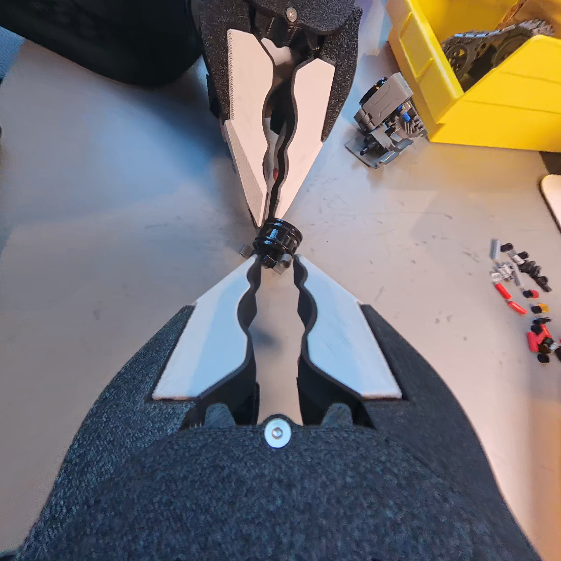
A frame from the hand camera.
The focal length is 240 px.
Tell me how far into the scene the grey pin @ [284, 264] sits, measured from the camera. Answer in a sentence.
The camera sees the grey pin @ [284, 264] at a depth of 15.9 centimetres.
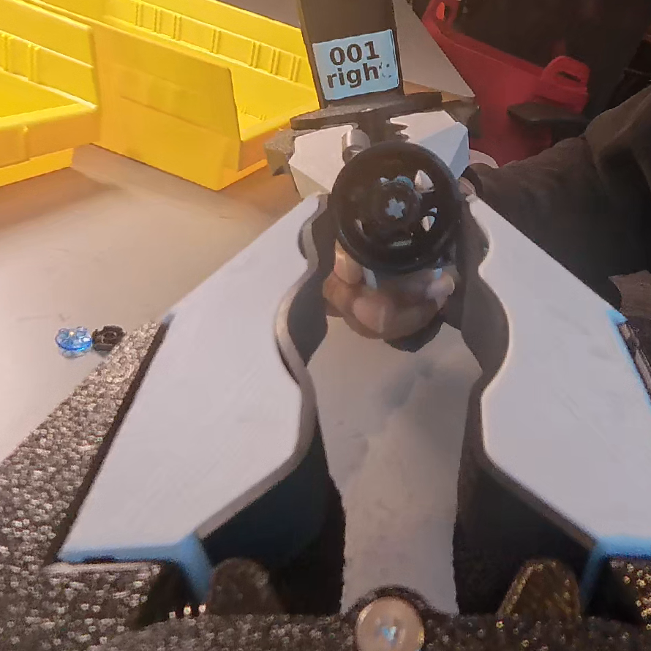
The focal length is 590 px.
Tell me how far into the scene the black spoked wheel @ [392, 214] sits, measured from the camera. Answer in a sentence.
The camera sees the black spoked wheel @ [392, 214] at a depth of 12.7 centimetres.
